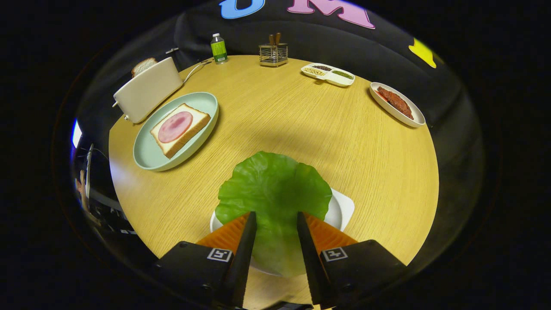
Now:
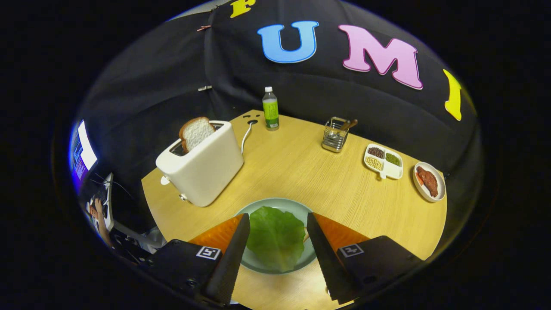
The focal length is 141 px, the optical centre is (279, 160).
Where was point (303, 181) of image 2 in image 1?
[227, 89]
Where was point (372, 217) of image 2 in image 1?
[299, 113]
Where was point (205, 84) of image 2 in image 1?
[172, 47]
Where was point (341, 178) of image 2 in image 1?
[269, 84]
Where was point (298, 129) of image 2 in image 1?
[245, 61]
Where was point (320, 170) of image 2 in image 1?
[249, 80]
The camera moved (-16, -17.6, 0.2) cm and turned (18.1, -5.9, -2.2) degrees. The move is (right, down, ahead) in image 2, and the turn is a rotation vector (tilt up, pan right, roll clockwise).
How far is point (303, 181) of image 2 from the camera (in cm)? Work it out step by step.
Match in image 1: (227, 89)
Lens distortion: too large to triangulate
Depth by eye: about 37.5 cm
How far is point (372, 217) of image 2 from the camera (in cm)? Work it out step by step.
Match in image 1: (299, 113)
Lens distortion: too large to triangulate
Depth by eye: about 26.2 cm
